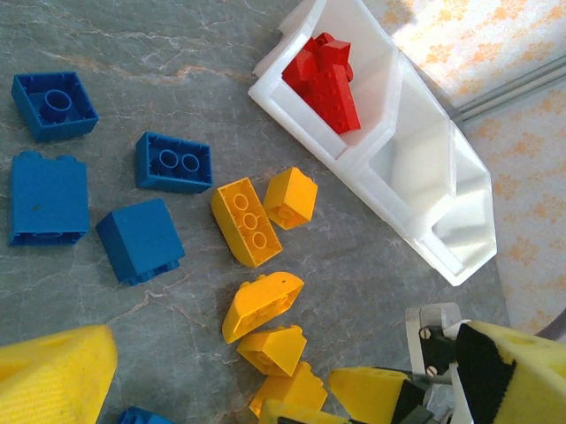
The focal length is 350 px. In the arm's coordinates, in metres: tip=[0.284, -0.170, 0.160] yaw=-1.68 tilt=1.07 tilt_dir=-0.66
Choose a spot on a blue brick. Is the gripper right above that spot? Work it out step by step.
Blue brick: pixel (56, 108)
Spot straight below the gripper: (105, 350)
Error right in the image ≈ -0.056 m
Error up in the image ≈ 0.133 m
Image right, in the arm's axes = (cos(yaw), sin(yaw)) = (cos(-1.68), sin(-1.68)) = (-0.109, -0.994)
Image up, in the arm's axes = (-sin(yaw), cos(yaw)) = (0.994, -0.109)
Move = error right * image right + error up * image up = -0.056 * (-0.109, -0.994) + 0.133 * (0.994, -0.109) = (0.138, 0.041) m
New position = tip + move = (0.284, -0.170) + (0.138, 0.041) = (0.422, -0.129) m
Length of the move = sqrt(0.138^2 + 0.041^2) = 0.144 m
Lined up (within 0.02 m)? 0.144 >= 0.02, so no
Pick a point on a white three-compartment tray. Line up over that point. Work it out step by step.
White three-compartment tray: pixel (409, 163)
Spot straight below the gripper: (105, 350)
Error right in the image ≈ 0.328 m
Error up in the image ≈ 0.231 m
Image right, in the arm's axes = (cos(yaw), sin(yaw)) = (cos(-1.68), sin(-1.68)) = (-0.109, -0.994)
Image up, in the arm's axes = (-sin(yaw), cos(yaw)) = (0.994, -0.109)
Move = error right * image right + error up * image up = 0.328 * (-0.109, -0.994) + 0.231 * (0.994, -0.109) = (0.194, -0.351) m
New position = tip + move = (0.284, -0.170) + (0.194, -0.351) = (0.478, -0.521) m
Length of the move = sqrt(0.194^2 + (-0.351)^2) = 0.401 m
Lined up before moving (within 0.02 m)? 0.401 >= 0.02, so no
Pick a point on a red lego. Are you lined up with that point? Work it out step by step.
Red lego: pixel (332, 102)
Spot straight below the gripper: (105, 350)
Error right in the image ≈ 0.150 m
Error up in the image ≈ 0.222 m
Image right, in the arm's axes = (cos(yaw), sin(yaw)) = (cos(-1.68), sin(-1.68)) = (-0.109, -0.994)
Image up, in the arm's axes = (-sin(yaw), cos(yaw)) = (0.994, -0.109)
Move = error right * image right + error up * image up = 0.150 * (-0.109, -0.994) + 0.222 * (0.994, -0.109) = (0.204, -0.173) m
New position = tip + move = (0.284, -0.170) + (0.204, -0.173) = (0.488, -0.343) m
Length of the move = sqrt(0.204^2 + (-0.173)^2) = 0.267 m
Lined up (within 0.02 m)? 0.267 >= 0.02, so no
